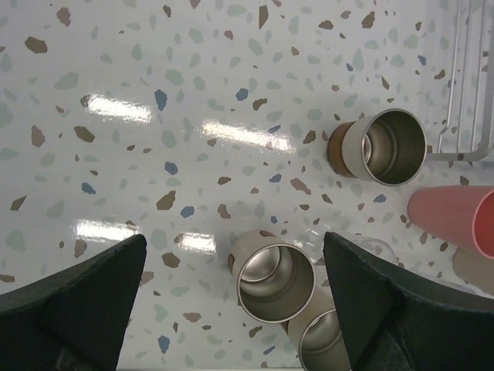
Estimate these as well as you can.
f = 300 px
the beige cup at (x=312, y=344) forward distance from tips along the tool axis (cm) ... 1.7
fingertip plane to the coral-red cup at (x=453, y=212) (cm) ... 11.7
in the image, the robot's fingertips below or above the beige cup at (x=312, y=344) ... above
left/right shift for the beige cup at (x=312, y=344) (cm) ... right: 8.1
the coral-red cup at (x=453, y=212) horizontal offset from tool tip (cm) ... right: 23.2
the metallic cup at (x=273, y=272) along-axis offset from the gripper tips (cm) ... 8.3
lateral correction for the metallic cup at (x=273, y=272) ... right
